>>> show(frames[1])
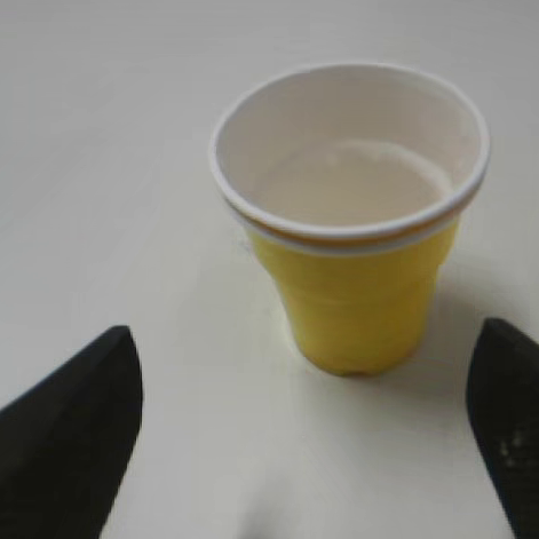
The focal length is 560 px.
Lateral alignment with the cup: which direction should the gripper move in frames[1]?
right

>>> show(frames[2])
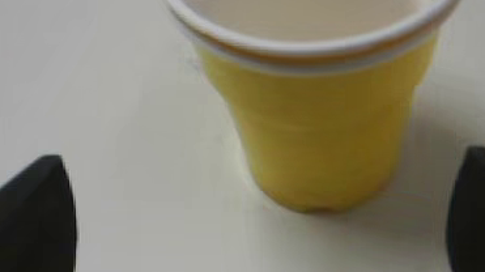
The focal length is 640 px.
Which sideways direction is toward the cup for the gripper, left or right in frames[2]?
right

